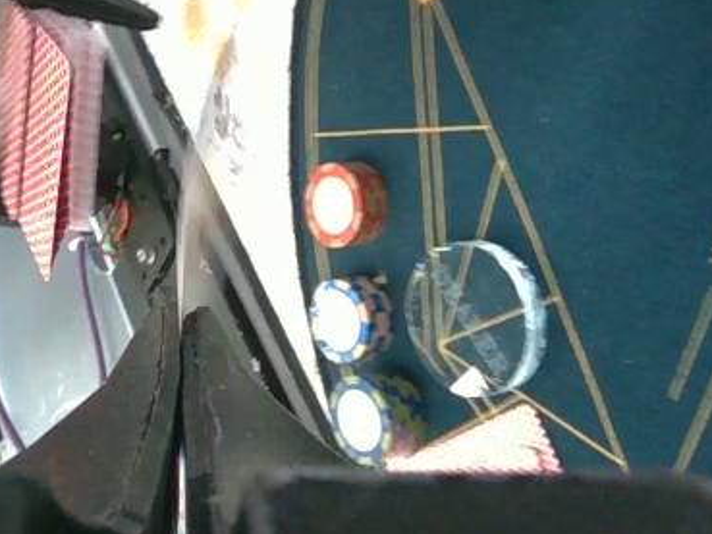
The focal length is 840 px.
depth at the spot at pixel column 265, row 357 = 49.5 cm
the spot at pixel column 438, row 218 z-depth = 37.3 cm
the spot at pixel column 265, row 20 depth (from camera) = 46.0 cm
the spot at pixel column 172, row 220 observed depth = 55.9 cm
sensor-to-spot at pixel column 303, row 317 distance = 45.8 cm
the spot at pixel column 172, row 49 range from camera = 54.2 cm
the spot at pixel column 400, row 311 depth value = 39.6 cm
